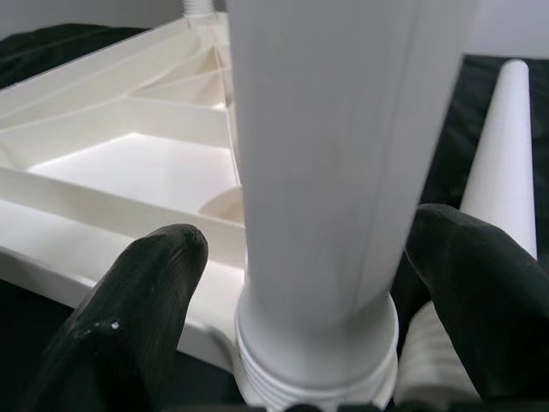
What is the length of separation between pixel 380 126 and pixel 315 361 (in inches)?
2.44

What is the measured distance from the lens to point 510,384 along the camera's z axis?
6.1cm

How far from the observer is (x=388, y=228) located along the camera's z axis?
0.235 feet

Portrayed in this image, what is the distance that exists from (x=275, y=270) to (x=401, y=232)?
0.094 ft

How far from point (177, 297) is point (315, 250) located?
0.030 m

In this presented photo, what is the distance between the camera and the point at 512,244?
72 mm

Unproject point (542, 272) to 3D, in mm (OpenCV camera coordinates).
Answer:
(51, 13, 65)

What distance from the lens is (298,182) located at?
0.061m

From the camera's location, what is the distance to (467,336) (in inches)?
2.70

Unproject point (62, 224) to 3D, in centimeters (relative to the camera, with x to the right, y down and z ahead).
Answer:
(-12.5, 1.3, 20.4)

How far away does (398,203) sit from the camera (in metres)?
0.067

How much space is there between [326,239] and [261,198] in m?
0.015

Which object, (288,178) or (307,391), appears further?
(307,391)

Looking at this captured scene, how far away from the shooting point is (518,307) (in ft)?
0.198

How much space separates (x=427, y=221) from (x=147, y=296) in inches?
2.64

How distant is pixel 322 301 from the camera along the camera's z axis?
3.01 inches

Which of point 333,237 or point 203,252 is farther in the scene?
point 203,252

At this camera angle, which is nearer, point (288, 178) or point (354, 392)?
point (288, 178)

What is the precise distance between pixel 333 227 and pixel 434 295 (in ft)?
0.111

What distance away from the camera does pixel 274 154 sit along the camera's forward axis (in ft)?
0.200

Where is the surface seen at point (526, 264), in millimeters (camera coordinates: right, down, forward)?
(49, 12, 66)
